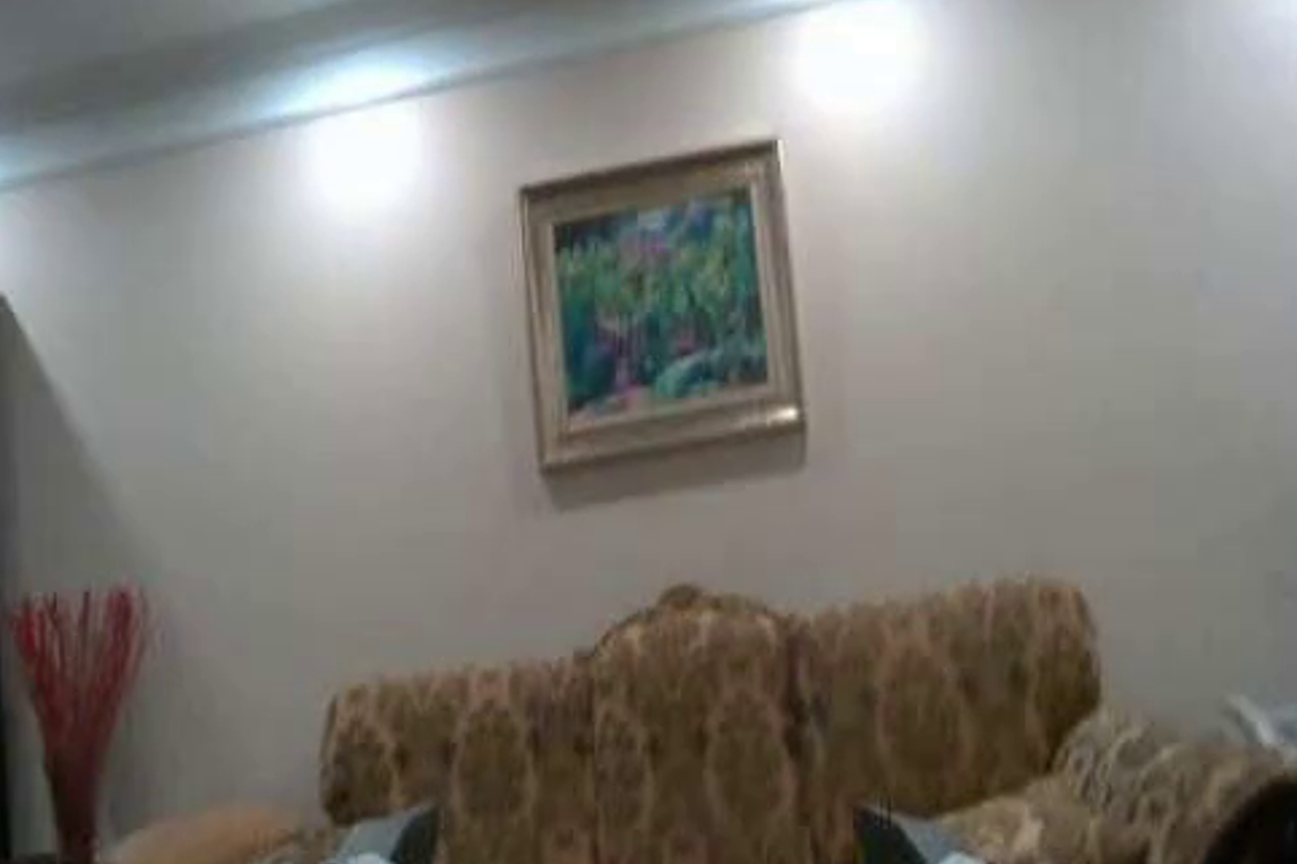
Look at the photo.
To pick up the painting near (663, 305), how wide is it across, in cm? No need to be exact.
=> 79 centimeters
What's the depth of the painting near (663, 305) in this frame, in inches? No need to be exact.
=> 105 inches
